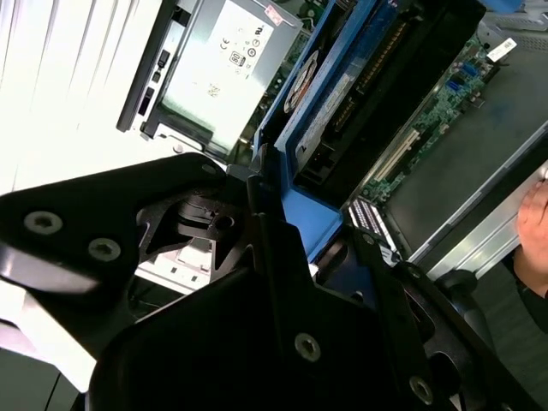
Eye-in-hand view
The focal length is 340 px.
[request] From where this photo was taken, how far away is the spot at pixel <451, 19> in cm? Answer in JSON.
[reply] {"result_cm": 10.7}
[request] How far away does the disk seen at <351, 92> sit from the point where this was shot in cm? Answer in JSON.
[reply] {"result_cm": 12.2}
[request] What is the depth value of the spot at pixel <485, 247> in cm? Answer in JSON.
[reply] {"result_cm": 58.4}
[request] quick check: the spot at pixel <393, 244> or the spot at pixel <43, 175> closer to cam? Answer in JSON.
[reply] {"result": "spot at pixel <393, 244>"}
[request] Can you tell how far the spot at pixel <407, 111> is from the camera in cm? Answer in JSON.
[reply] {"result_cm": 12.0}
